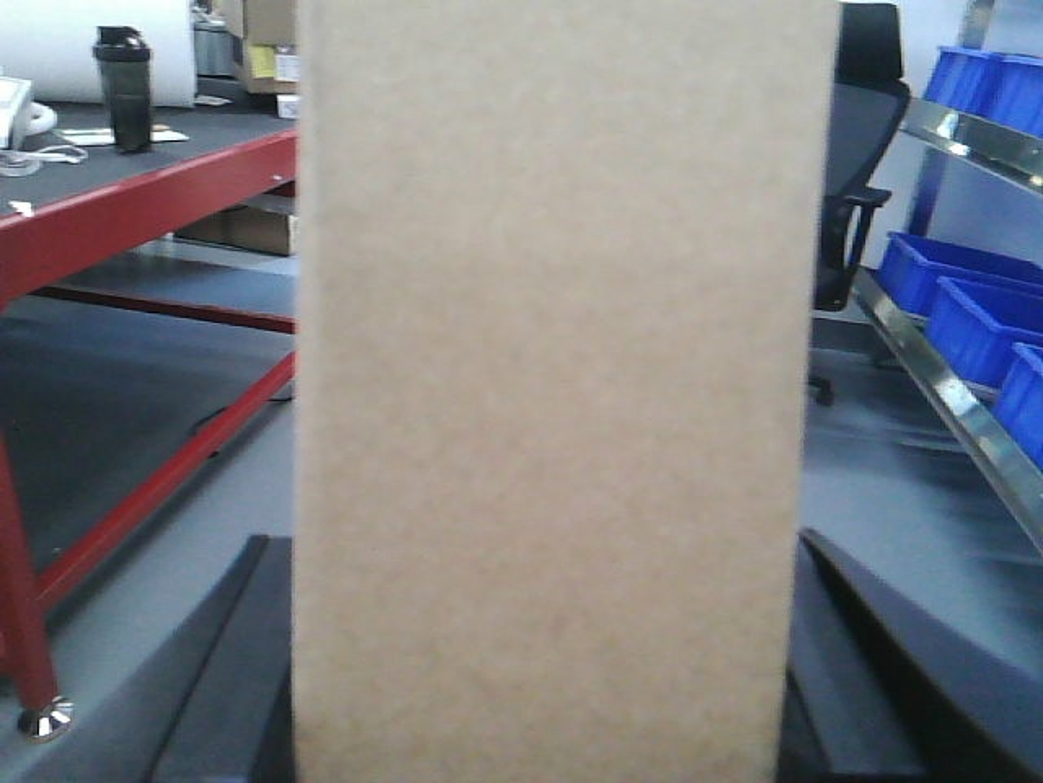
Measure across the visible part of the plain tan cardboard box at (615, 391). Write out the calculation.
Real span ≈ 4.6 cm
Edge pixels: (299, 389), (804, 393)
Span in pixels = √((804 - 299)² + (393 - 389)²) = 505 px
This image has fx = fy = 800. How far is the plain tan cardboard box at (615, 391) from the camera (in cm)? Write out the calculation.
Depth = focal length × real span / span in pixels = 800 × 4.6 / 505 = 7.3 cm
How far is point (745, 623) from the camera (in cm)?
7.7
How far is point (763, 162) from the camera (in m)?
0.072
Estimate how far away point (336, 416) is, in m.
0.073
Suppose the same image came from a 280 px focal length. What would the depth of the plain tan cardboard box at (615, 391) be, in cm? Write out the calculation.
Depth = focal length × real span / span in pixels = 280 × 4.6 / 505 = 2.6 cm
